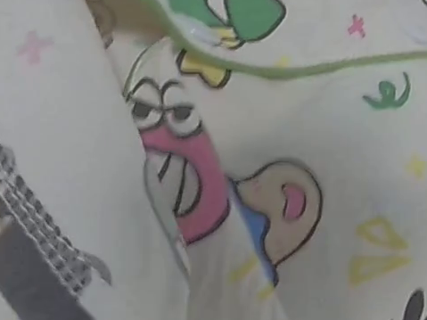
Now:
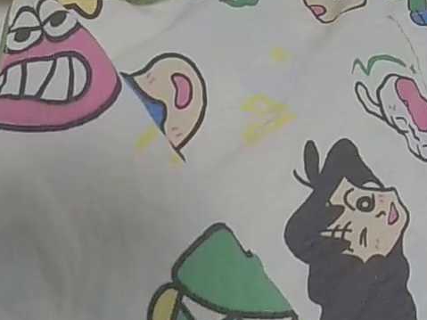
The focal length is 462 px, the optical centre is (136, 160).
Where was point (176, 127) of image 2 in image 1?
[277, 242]
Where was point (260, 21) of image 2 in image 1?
[405, 123]
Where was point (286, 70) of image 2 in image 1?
[419, 193]
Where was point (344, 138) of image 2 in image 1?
out of view
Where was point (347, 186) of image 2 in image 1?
out of view
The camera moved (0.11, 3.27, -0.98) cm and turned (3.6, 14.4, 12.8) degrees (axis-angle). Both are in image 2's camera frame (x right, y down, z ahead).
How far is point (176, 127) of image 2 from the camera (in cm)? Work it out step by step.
Same point in image 1: (277, 242)
Lens distortion: too large to triangulate
Depth by eye ≈ 13.0 cm
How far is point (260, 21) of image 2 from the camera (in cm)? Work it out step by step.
Same point in image 1: (405, 123)
Lens distortion: too large to triangulate
Depth by eye ≈ 15.6 cm
